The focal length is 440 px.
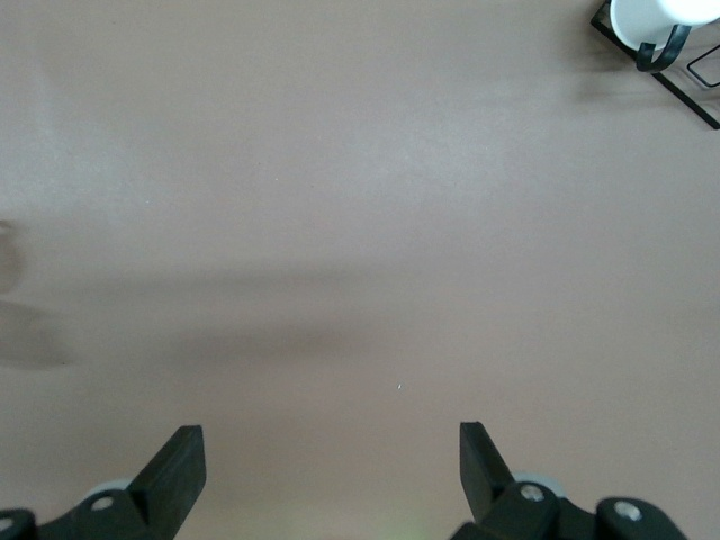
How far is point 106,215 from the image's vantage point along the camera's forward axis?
61.2 centimetres

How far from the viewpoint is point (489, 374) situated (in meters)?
0.64

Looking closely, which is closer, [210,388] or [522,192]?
[522,192]

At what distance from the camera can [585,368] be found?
2.068ft

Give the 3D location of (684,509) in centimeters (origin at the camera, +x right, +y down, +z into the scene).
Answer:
(49.3, 36.4, 66.2)

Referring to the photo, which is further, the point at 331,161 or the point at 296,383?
the point at 296,383

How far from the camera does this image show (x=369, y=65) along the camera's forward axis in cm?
57.1

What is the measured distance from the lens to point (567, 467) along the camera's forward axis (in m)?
0.66

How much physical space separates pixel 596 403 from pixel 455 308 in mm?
258

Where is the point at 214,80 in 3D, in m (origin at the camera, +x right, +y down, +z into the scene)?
(-0.199, -0.256, 0.579)

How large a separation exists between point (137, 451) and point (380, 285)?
0.46 m

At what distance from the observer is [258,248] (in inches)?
24.17

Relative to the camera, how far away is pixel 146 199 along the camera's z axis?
0.61 metres

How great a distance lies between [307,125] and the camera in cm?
58.5

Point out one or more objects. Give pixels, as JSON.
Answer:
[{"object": "black wire rack", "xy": [676, 70]}]

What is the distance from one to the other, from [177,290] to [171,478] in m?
0.55

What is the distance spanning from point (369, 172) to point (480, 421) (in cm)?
39.9

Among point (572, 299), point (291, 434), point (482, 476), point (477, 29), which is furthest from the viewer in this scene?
point (291, 434)
